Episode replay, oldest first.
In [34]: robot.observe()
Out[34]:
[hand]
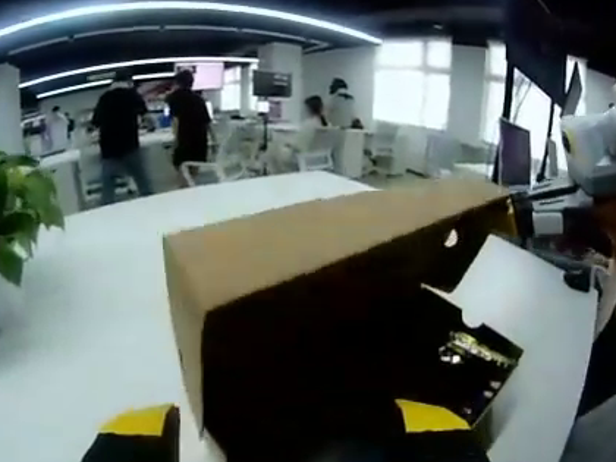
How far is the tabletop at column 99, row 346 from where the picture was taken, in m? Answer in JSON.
{"answer_m": 0.33}

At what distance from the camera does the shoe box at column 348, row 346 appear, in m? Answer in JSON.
{"answer_m": 0.29}

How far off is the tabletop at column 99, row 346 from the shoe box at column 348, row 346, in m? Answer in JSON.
{"answer_m": 0.33}

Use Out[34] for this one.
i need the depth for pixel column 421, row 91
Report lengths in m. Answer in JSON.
{"answer_m": 4.80}

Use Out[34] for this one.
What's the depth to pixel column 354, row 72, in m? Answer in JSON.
{"answer_m": 5.68}

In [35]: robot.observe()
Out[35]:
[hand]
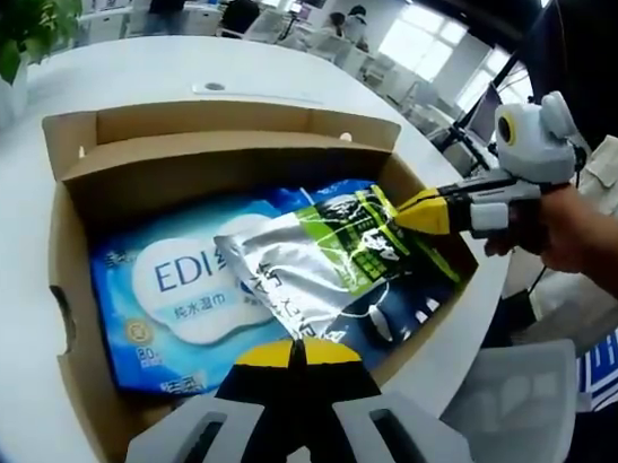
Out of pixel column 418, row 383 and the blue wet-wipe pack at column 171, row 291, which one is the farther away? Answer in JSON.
{"answer": "pixel column 418, row 383"}

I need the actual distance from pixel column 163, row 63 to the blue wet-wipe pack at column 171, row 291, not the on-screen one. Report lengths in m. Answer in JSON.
{"answer_m": 0.55}

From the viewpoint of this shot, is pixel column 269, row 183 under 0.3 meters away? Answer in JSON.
{"answer": true}

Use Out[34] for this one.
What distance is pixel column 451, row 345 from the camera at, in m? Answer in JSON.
{"answer_m": 0.29}

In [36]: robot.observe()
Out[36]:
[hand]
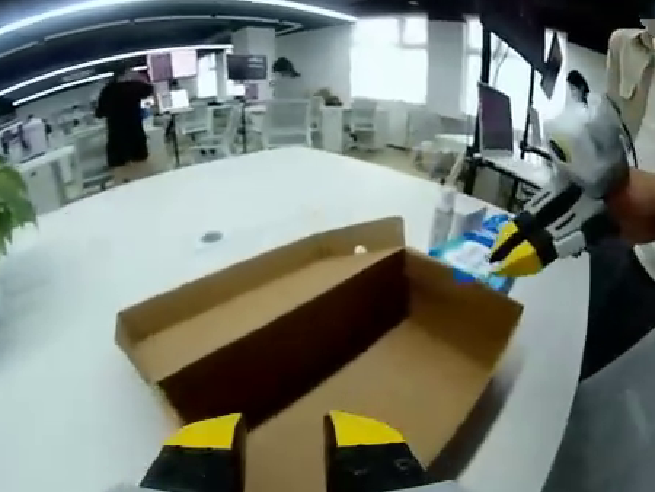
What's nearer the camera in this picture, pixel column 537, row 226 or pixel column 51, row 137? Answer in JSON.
{"answer": "pixel column 537, row 226"}

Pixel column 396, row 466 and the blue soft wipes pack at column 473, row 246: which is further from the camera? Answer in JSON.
{"answer": "blue soft wipes pack at column 473, row 246"}

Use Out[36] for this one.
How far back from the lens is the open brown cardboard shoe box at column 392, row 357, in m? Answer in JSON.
{"answer_m": 0.31}

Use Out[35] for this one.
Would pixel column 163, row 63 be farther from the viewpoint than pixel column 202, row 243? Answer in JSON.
{"answer": true}

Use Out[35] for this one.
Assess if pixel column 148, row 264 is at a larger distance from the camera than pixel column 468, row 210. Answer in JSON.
{"answer": false}

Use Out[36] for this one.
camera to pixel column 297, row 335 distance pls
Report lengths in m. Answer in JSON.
{"answer_m": 0.26}

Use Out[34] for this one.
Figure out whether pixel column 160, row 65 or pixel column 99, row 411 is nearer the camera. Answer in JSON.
{"answer": "pixel column 99, row 411"}

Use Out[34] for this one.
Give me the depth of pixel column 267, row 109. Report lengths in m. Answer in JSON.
{"answer_m": 3.69}

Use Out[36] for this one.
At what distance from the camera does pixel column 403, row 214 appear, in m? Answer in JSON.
{"answer_m": 0.67}

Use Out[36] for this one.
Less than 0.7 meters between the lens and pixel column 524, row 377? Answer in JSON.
{"answer": true}

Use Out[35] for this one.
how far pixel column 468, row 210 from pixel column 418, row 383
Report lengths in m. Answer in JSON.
{"answer_m": 0.17}

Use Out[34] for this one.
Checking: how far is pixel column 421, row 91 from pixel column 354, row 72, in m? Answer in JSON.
{"answer_m": 1.55}

